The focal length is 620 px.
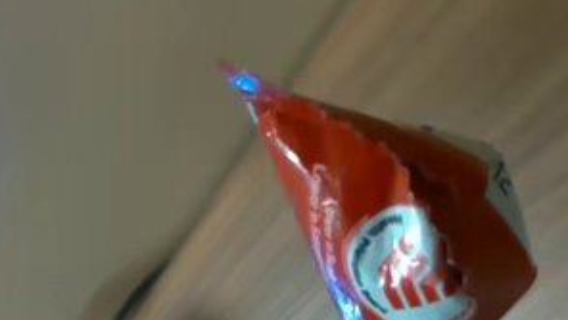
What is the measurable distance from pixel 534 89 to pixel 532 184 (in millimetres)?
39

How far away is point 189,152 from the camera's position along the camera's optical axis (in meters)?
0.333

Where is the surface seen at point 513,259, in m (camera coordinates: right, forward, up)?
(0.028, 0.074, -0.012)

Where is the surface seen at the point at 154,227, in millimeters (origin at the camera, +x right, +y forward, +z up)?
(-69, 369, -37)

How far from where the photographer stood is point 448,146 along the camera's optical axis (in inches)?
2.88

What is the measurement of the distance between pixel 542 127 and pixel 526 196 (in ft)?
0.094

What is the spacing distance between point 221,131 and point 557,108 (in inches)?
6.83

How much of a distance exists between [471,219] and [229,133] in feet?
0.906

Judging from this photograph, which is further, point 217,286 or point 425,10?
point 217,286

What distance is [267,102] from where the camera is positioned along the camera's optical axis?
8.0 cm

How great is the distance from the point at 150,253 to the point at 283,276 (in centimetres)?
9.4

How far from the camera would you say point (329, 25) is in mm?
309

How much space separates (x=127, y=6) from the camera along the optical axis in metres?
0.245

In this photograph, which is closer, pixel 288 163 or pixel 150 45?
pixel 288 163

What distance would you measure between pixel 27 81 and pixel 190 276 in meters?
0.170

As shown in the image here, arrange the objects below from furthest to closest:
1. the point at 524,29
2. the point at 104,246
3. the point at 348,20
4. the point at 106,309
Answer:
the point at 106,309 > the point at 104,246 > the point at 348,20 > the point at 524,29

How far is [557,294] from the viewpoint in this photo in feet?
0.755

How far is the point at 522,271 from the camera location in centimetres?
7.6

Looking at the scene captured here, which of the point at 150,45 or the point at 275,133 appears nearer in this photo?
the point at 275,133

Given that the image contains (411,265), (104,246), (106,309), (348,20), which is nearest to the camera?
(411,265)

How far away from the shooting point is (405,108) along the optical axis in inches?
10.96

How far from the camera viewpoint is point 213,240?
36.9 cm

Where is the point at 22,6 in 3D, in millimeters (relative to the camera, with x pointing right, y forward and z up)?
(-84, 224, 51)
